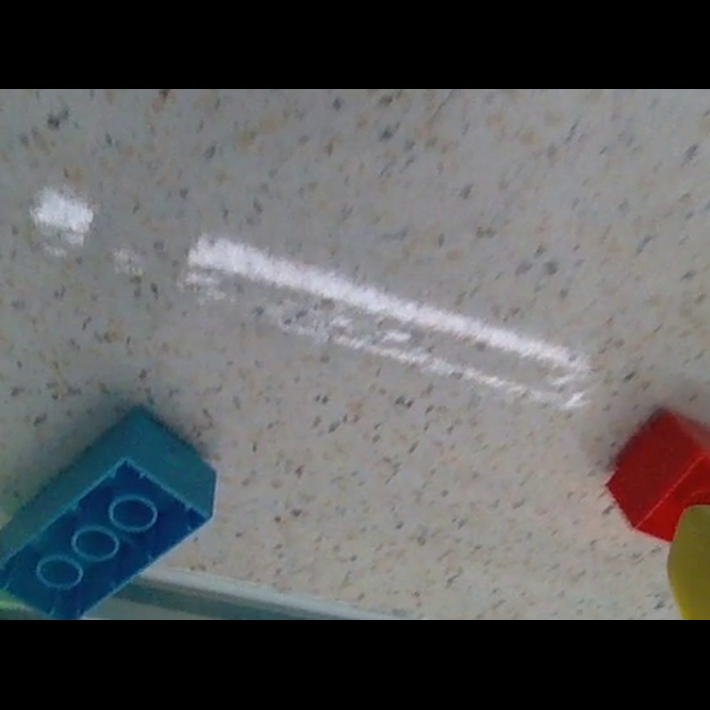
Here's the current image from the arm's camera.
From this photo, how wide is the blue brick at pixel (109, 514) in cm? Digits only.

3.8

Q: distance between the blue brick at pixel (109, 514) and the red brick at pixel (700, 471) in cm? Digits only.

16.7

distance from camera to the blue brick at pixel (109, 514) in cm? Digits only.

18.7

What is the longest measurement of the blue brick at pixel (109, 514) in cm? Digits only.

6.8

